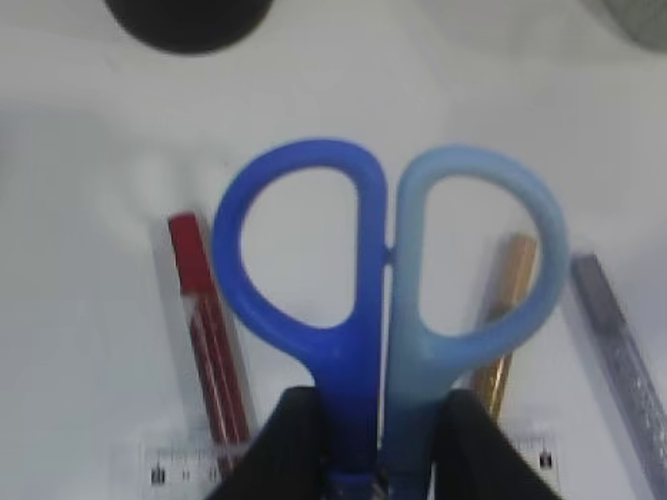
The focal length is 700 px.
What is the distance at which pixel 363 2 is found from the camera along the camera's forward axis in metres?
0.34

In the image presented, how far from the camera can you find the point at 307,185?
0.31 m

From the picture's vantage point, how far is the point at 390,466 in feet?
0.38

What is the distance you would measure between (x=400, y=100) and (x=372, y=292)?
23.2 cm

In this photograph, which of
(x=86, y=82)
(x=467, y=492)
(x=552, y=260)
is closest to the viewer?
(x=467, y=492)

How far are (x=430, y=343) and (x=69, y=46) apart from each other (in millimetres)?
273

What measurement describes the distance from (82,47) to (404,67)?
146 millimetres

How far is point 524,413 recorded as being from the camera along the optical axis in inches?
11.48

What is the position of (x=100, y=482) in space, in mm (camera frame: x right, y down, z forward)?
(-90, 90, 279)

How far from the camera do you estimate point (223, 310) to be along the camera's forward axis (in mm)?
294

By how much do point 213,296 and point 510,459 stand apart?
21.1 cm

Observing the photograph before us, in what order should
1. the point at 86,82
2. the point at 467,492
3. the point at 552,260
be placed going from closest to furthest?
the point at 467,492 < the point at 552,260 < the point at 86,82

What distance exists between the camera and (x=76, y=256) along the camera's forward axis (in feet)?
0.99

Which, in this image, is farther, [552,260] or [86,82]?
[86,82]

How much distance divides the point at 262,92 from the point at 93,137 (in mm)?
76

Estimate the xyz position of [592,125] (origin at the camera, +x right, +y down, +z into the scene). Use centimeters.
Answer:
(12.1, -5.9, 32.5)

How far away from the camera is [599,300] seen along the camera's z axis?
297 millimetres

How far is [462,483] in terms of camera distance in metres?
0.09

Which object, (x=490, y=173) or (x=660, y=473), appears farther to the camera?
(x=660, y=473)

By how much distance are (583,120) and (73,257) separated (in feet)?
0.77

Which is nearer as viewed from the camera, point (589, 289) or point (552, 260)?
point (552, 260)

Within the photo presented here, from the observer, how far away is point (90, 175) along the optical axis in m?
0.31

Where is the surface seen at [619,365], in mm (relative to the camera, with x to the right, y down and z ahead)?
(121, 49, 293)
